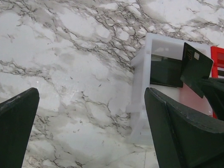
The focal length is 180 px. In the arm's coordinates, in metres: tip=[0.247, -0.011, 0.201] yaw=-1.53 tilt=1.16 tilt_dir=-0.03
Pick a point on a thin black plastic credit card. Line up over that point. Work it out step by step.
Thin black plastic credit card: pixel (195, 66)
Spot straight below the gripper: (78, 108)
Gap right in the image ≈ 0.166 m
Gap up in the image ≈ 0.054 m
Image right, in the arm's axes = (cos(yaw), sin(yaw)) = (cos(-1.53), sin(-1.53)) = (0.041, -0.999)
Image up, in the arm's axes = (-sin(yaw), cos(yaw)) = (0.999, 0.041)
Move = gap right × image right + gap up × image up = 0.166 × (0.041, -0.999) + 0.054 × (0.999, 0.041) = (0.061, -0.164) m
Goal = tip + move = (0.247, -0.011) + (0.061, -0.164) = (0.308, -0.175) m
Length of the move = √(0.061² + (-0.164)²) = 0.175 m
Already lined up (within 0.02 m)? 0.175 ≥ 0.02, so no
